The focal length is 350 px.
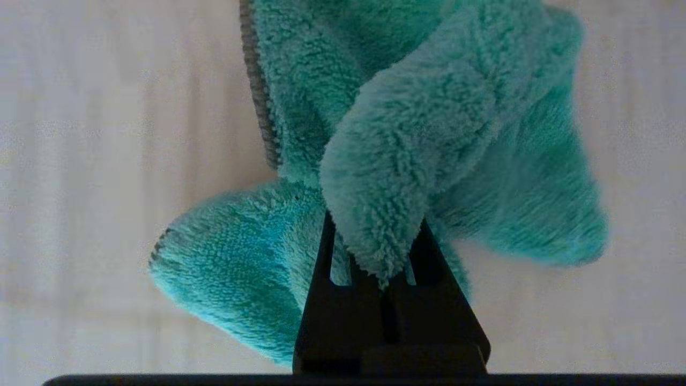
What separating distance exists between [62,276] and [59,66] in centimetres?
9.0

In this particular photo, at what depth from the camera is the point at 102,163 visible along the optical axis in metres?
0.145

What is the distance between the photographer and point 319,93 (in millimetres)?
116

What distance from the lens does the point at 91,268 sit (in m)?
0.147

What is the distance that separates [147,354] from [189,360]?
1.8cm

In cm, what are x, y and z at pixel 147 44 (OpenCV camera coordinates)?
(-8.3, -6.3, 14.4)

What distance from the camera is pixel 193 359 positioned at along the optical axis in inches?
5.99

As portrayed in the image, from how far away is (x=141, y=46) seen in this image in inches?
5.66

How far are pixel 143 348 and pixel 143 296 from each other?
0.078 ft

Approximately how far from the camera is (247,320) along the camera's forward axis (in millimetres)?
126

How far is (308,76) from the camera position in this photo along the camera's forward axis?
114 millimetres

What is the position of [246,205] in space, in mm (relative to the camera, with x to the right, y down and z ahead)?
(-35, 4, 124)

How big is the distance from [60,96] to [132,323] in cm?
10.1

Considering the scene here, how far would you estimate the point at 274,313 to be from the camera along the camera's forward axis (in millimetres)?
129
